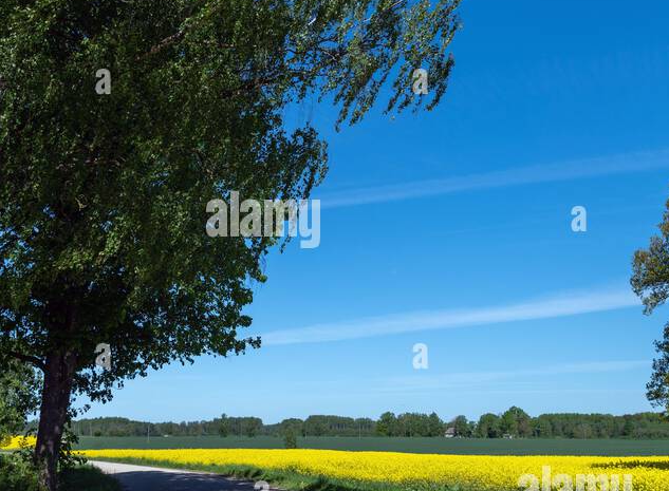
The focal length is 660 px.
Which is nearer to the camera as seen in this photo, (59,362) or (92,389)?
(59,362)

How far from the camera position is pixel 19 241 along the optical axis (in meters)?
13.3

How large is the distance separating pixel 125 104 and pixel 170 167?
1.60 m

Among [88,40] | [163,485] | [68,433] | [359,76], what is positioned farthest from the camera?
[163,485]

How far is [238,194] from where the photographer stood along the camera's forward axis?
1503cm

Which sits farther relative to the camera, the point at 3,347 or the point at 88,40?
the point at 3,347

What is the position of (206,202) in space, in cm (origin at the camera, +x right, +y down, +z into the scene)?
(-281, -93, 1407)

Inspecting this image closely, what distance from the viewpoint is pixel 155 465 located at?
4729cm

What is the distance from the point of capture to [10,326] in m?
18.4

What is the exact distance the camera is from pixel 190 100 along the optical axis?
13.6m

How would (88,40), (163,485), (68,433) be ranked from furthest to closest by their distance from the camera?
(163,485), (68,433), (88,40)

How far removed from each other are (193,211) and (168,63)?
312cm

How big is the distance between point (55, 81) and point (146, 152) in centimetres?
215

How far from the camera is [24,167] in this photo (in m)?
12.3

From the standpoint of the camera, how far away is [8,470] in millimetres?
17804

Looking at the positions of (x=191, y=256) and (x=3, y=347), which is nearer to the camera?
(x=191, y=256)

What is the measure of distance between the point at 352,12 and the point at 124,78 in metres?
6.27

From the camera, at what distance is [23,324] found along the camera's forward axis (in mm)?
18763

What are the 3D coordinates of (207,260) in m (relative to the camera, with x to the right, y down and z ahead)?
(-2.79, 0.33, 14.05)

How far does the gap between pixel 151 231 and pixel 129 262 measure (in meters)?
1.17

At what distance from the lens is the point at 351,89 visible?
17101 mm

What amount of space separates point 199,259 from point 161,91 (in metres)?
3.59

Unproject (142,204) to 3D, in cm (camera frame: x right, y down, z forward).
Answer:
(-398, -84, 1319)
